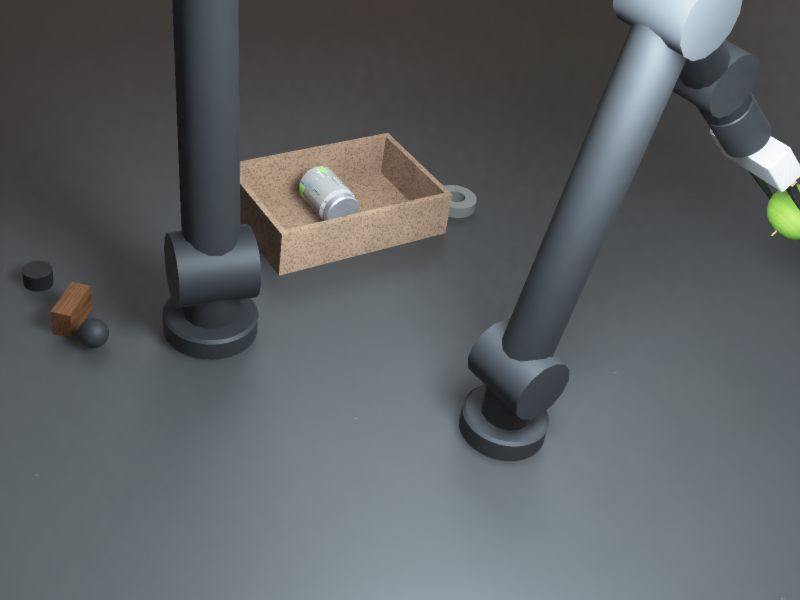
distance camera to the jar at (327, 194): 1.6 meters
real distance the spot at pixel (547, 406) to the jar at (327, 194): 0.5 meters
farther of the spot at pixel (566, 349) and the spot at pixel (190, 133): The spot at pixel (566, 349)
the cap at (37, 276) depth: 1.5 meters
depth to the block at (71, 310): 1.4 meters
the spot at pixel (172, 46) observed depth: 2.1 meters
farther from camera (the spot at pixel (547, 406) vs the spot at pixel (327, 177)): The spot at pixel (327, 177)
